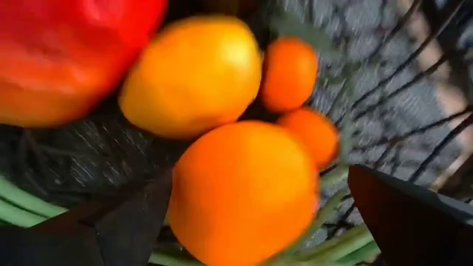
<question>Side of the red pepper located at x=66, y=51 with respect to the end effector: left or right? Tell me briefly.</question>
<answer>Easy: left.</answer>
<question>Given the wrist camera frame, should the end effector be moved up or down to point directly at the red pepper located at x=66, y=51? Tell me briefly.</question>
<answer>The gripper should go up.</answer>
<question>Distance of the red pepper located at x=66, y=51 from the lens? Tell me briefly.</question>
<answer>About 9.1 centimeters from the camera.</answer>
